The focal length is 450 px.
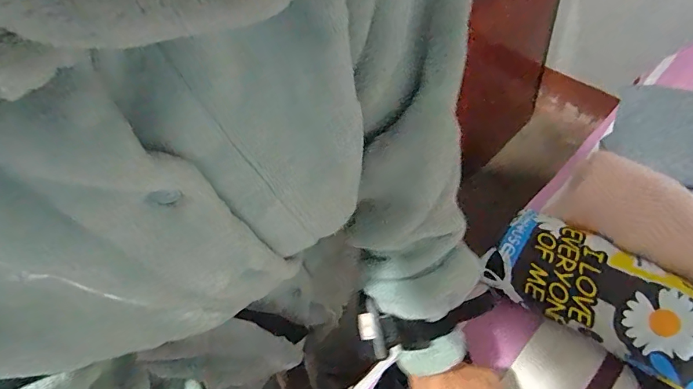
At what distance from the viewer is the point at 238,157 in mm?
217

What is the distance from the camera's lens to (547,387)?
51.3cm

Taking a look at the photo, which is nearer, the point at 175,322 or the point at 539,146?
the point at 175,322

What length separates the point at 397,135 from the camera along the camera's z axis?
30.0 centimetres

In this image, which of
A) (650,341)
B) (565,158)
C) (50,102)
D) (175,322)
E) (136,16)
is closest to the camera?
(136,16)

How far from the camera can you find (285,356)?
21.14 inches

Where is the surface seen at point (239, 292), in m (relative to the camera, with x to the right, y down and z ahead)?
(-0.067, 0.064, 0.300)

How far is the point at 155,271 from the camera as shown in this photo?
238 mm

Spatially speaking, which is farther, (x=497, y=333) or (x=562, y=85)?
(x=562, y=85)

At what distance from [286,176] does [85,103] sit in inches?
3.80

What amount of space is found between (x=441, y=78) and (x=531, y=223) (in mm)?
360

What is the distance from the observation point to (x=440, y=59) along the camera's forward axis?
26.4 centimetres

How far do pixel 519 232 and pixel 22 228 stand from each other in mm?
499

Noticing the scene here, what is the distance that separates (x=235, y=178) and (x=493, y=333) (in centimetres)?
44.4

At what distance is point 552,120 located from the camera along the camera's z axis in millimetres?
1558

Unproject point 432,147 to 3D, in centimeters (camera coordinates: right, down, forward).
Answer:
(5.8, -3.1, 29.4)

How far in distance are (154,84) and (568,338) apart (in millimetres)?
542

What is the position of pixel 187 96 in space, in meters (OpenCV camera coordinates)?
(-0.061, -0.038, 0.189)

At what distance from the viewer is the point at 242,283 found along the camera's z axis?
11.24 inches

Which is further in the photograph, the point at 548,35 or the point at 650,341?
the point at 548,35

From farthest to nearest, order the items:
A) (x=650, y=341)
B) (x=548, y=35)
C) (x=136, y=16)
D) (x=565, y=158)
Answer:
1. (x=565, y=158)
2. (x=548, y=35)
3. (x=650, y=341)
4. (x=136, y=16)

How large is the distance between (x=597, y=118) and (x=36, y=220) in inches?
61.86

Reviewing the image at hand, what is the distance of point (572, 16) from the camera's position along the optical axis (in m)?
1.292
